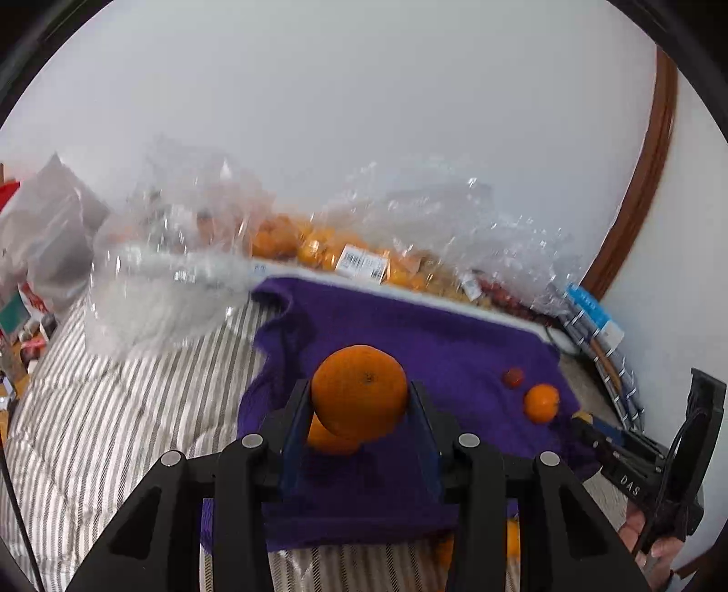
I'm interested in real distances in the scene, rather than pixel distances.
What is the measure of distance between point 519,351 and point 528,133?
14.44 inches

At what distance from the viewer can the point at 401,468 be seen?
17.6cm

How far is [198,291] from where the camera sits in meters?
0.251

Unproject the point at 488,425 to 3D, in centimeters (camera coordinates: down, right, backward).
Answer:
(10.3, 12.1, -22.9)

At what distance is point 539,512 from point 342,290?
0.237m

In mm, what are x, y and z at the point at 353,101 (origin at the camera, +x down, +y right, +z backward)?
(-285, -8, -294)

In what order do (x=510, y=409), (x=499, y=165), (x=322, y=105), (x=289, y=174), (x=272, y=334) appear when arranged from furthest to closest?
(x=499, y=165) → (x=289, y=174) → (x=322, y=105) → (x=510, y=409) → (x=272, y=334)

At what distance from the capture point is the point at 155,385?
6.48 inches

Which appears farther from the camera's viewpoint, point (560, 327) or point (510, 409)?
point (560, 327)

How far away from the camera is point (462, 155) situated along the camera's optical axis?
1.182 feet

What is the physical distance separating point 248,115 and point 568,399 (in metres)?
0.537

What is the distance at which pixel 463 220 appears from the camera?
15.40 inches

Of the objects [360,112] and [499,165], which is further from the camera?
[499,165]

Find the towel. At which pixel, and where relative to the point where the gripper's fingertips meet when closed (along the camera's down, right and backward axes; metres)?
(455, 346), offset (0.000, 0.108, -0.169)

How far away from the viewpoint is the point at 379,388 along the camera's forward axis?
0.105m

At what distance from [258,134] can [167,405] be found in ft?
1.111

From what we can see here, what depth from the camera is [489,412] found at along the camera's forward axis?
9.52 inches

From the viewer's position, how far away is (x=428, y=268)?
1.234ft
